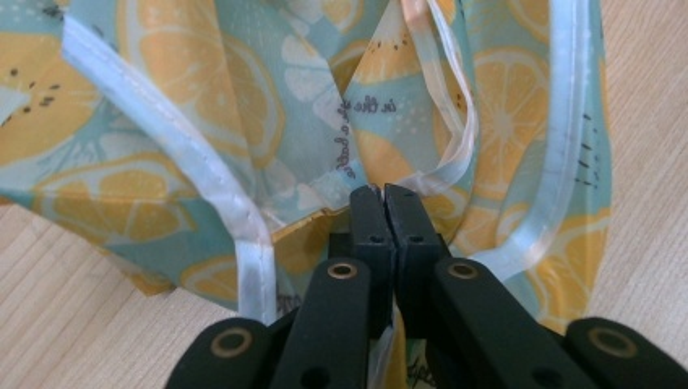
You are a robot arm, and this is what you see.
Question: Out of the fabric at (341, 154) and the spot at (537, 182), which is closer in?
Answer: It looks like the spot at (537, 182) is nearer.

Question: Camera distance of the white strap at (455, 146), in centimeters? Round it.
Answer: It's about 11 cm away.

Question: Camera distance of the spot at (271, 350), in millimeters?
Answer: It's 56 mm away.

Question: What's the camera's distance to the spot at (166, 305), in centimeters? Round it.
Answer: The spot at (166, 305) sits about 12 cm away.

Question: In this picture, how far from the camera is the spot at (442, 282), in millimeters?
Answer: 65 mm or so.

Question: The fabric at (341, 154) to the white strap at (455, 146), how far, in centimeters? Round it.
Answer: About 4 cm, straight-line.

